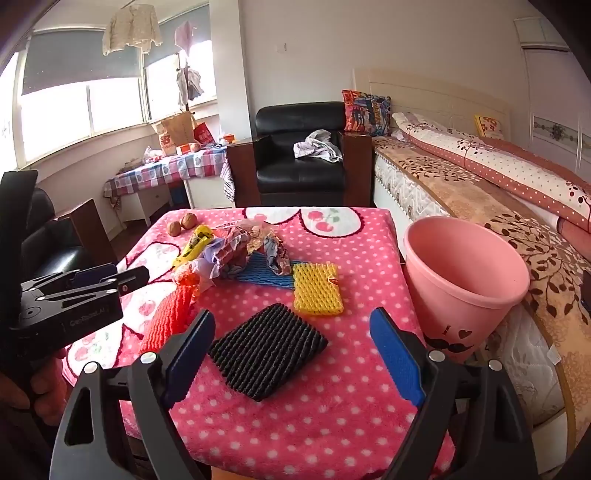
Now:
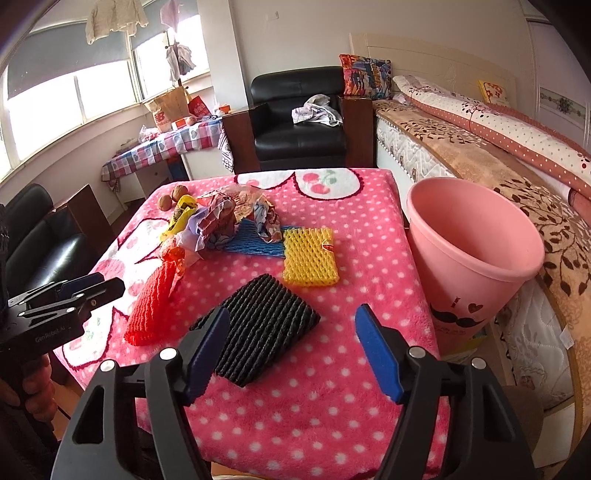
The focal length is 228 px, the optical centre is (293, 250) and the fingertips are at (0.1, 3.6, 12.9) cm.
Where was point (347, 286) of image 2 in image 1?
[350, 316]
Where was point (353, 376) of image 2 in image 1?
[358, 392]
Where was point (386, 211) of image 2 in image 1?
[385, 248]
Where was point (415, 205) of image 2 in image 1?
[411, 243]
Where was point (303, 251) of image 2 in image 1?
[311, 284]
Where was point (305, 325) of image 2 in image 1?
[315, 348]
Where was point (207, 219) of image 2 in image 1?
[224, 250]
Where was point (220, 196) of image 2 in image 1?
[237, 229]
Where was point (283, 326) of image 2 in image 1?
[296, 349]
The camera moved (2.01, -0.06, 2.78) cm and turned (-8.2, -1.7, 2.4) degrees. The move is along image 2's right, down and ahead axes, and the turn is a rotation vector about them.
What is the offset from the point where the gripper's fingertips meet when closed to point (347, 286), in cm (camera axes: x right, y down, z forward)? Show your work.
Same point in image 1: (350, 316)
Lens distortion: too large to triangulate
Depth ≈ 22.3 cm
Right of the camera = (x - centre x) × depth / focal length = (347 - 293) × 22.3 / 228 = 5.3 cm
Down from the camera = (y - centre y) × depth / focal length = (286 - 250) × 22.3 / 228 = 3.5 cm
From the fingertips = (right, down, depth) - fingertips = (5.3, 3.5, 22.3) - (0.1, 3.6, 12.9) = (5.2, -0.1, 9.4) cm
Between the fingers? no
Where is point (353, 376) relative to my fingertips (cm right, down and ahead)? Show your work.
Same point in image 1: (358, 392)
Lens distortion: too large to triangulate
Depth ≈ 15.1 cm
Right of the camera ≈ 4.6 cm
Down from the camera ≈ 9.7 cm
From the fingertips = (right, down, depth) - fingertips = (4.6, 9.7, 15.1) - (0.1, 3.6, 12.9) = (4.5, 6.1, 2.2) cm
Between the fingers? no
